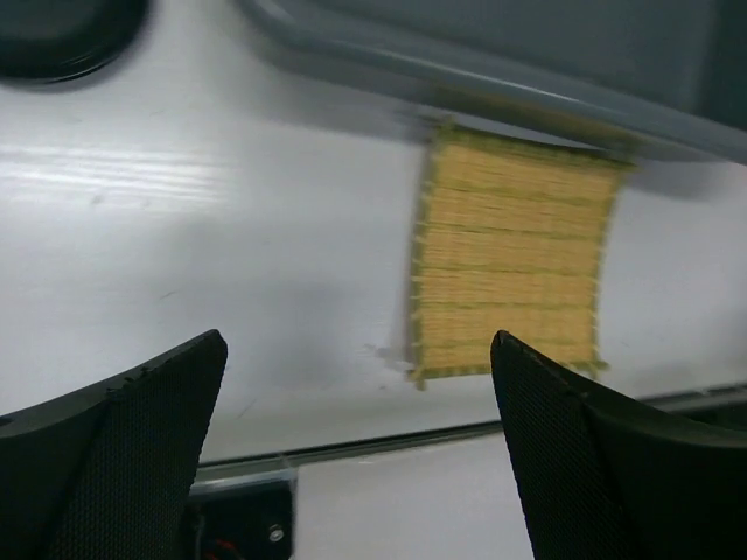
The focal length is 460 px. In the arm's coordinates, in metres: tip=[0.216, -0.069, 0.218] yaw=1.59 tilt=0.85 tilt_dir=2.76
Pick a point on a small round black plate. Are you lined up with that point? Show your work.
Small round black plate: at (53, 40)
Where the gripper would land if lowered straight down: (252, 275)
Offset right in the image ≈ -0.113 m
Offset up in the image ≈ 0.143 m
Image right, in the arm's axes = (cos(yaw), sin(yaw)) = (cos(1.59), sin(1.59)) = (-0.019, 1.000)
Image up, in the arm's axes = (-sin(yaw), cos(yaw)) = (-1.000, -0.019)
Move = offset right × image right + offset up × image up = -0.113 × (-0.019, 1.000) + 0.143 × (-1.000, -0.019) = (-0.141, -0.116) m
Goal = tip + move = (0.216, -0.069) + (-0.141, -0.116) = (0.075, -0.185) m
Distance to move = √((-0.141)² + (-0.116)²) = 0.183 m
Lined up (within 0.02 m)? 0.183 ≥ 0.02, so no
